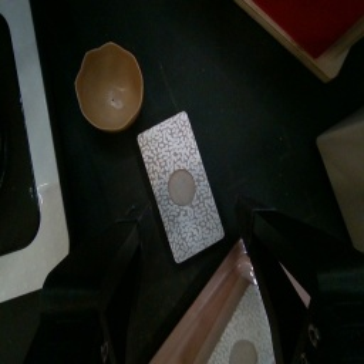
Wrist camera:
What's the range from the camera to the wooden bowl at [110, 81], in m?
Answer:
0.157 m
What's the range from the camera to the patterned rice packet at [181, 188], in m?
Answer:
0.147 m
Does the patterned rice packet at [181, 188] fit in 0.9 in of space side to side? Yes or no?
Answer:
No
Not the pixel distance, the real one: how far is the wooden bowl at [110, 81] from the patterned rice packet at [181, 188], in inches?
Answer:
3.0 in
